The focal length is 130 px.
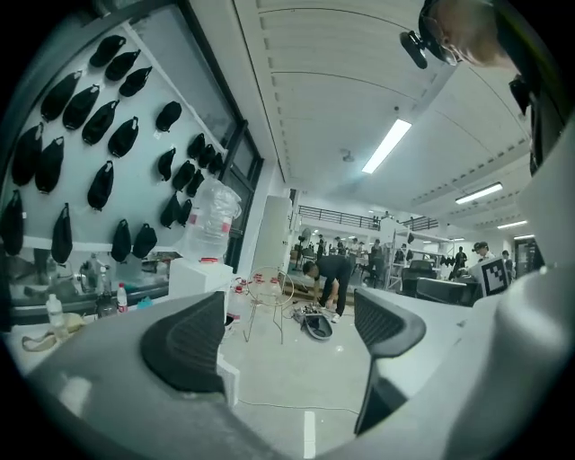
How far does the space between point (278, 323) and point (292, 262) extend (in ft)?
9.449

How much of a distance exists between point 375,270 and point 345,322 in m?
2.552

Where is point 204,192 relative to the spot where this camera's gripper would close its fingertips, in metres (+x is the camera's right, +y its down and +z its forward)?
(-0.503, -0.249, 0.600)

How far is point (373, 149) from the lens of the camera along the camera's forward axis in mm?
1915

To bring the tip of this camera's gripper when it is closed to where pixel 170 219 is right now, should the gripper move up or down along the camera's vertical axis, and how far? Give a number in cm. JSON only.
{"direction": "up", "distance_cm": 10.5}

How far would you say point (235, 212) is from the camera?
925 mm

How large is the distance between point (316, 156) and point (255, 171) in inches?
49.08

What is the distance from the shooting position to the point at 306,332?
1.443 m

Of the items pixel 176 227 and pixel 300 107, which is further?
pixel 300 107

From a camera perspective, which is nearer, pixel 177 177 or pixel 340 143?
pixel 177 177

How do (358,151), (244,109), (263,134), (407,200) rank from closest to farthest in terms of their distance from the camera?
(244,109), (263,134), (358,151), (407,200)

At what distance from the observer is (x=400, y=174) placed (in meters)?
2.276

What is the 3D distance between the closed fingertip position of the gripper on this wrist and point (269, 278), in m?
2.153

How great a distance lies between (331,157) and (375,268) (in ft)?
11.213

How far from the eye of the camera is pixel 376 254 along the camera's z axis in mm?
3761

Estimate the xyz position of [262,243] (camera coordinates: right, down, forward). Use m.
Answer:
(-0.439, 0.287, 2.244)

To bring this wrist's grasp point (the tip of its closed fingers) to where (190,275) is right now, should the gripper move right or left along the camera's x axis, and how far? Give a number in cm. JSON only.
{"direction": "left", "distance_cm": 52.7}

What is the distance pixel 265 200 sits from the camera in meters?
2.343

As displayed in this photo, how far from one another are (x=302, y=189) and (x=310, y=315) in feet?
9.756

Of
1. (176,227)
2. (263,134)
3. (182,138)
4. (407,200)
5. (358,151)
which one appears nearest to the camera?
(182,138)

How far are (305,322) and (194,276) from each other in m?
1.626

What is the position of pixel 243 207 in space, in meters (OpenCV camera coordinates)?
(-0.769, -0.325, 2.244)

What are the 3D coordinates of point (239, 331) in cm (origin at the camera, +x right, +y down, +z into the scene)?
(-53.0, 114.0, 119.0)

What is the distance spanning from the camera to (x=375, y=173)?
8.339 feet

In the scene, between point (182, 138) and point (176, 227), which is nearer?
point (182, 138)

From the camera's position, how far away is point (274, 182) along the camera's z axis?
2672 millimetres

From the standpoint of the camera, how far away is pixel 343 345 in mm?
1212
